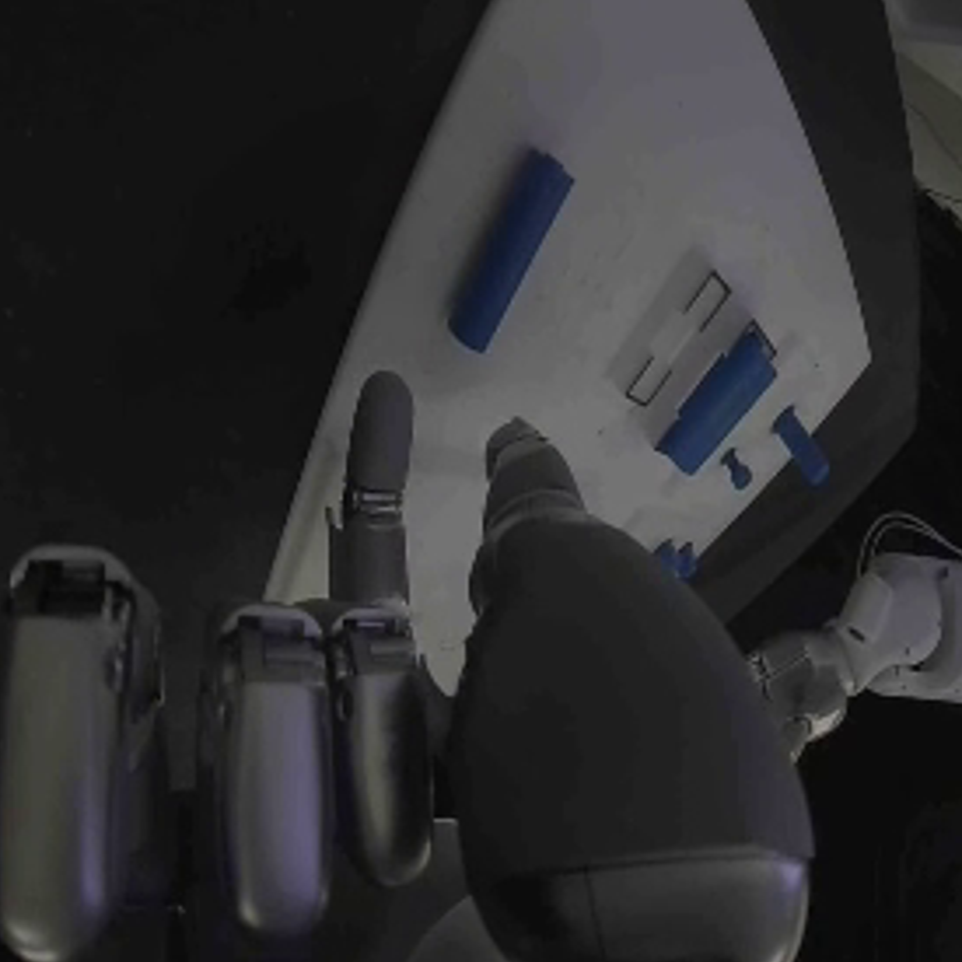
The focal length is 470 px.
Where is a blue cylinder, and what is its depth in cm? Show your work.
Location: (540, 190)
Edge pixels: (462, 344), (555, 159)
Size in pixels = sqrt((555 - 462)^2 + (344 - 159)^2) = 207 px
Actual size: about 5.1 cm
Depth = focal length * actual size / size in pixels = 470 * 5.1 / 207 = 11.6 cm
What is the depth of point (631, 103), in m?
0.110
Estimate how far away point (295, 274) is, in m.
0.122
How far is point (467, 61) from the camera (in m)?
0.094
